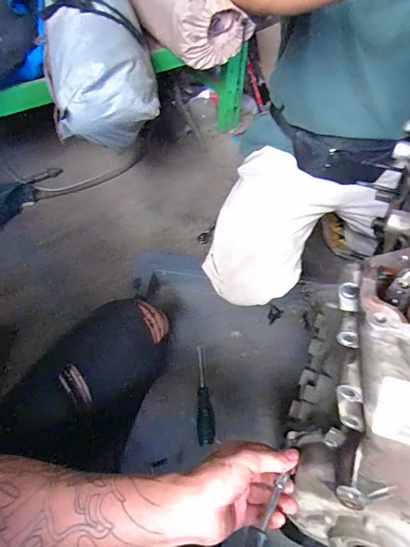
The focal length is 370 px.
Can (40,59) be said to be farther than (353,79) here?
Yes

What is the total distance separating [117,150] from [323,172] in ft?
1.57

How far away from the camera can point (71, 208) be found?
3.675ft

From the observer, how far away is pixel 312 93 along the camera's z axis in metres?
0.68

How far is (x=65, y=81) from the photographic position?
2.152 ft

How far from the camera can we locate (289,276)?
0.71 meters

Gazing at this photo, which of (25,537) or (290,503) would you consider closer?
(25,537)

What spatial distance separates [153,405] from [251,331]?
249 mm

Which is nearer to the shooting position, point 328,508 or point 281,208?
point 328,508

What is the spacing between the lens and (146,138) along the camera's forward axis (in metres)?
1.23

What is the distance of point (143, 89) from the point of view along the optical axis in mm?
742

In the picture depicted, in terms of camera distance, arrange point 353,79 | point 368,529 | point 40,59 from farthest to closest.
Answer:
point 40,59 → point 353,79 → point 368,529

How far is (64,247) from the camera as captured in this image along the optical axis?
1.08 meters

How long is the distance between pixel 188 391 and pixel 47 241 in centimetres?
65.1

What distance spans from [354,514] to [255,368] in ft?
1.21

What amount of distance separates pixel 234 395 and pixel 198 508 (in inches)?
14.16

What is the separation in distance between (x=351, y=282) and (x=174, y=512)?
0.904ft

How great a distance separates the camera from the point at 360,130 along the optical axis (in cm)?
72.1

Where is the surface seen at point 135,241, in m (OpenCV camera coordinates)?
(-0.208, -0.098, 1.090)

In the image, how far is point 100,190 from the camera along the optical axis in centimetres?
115.6

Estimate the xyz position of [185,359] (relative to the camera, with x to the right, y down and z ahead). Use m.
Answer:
(-0.039, 0.172, 0.752)

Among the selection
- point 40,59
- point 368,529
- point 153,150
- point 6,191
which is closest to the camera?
point 368,529

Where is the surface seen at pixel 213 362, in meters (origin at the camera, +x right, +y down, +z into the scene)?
(0.018, 0.178, 0.758)
